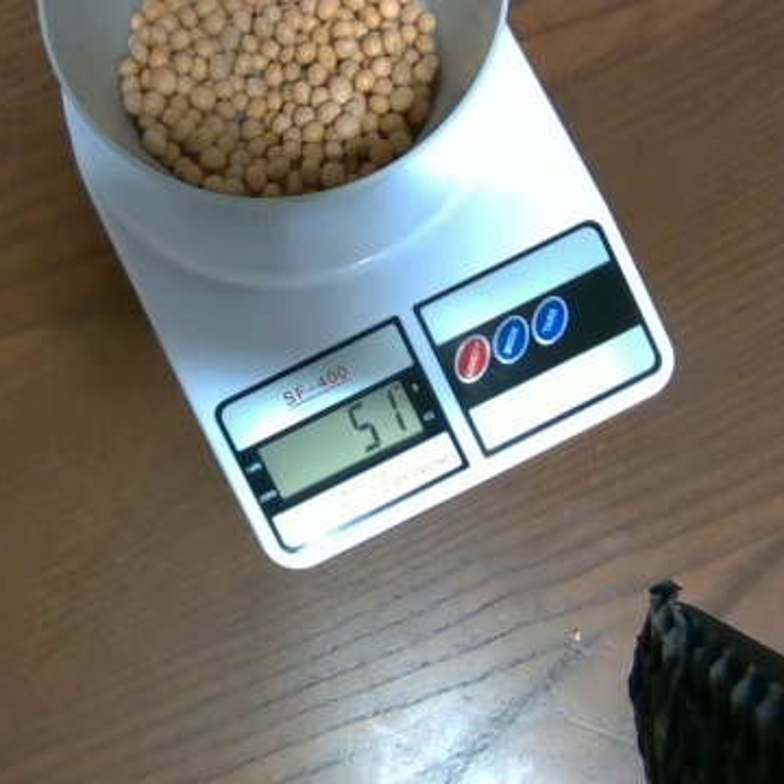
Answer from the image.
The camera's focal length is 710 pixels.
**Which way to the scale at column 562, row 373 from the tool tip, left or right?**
Right

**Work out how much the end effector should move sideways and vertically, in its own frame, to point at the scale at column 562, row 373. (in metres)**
Right by 0.084m and down by 0.024m

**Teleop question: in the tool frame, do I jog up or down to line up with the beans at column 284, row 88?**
Up

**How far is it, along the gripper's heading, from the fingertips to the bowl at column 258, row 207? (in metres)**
0.125m

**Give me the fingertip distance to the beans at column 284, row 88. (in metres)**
0.169m

